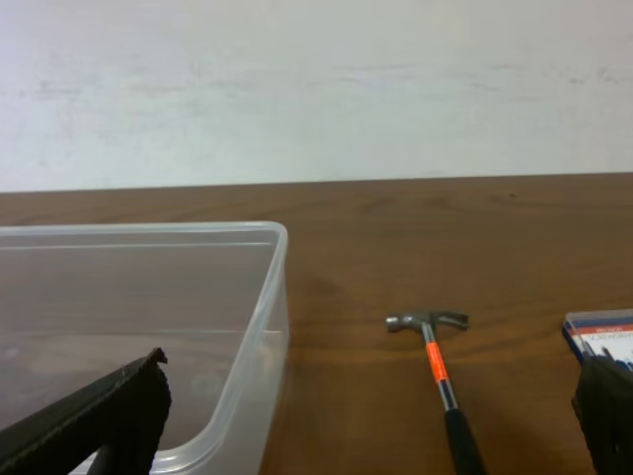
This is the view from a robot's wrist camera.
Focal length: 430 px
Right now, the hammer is 264 millimeters from the gripper tips.
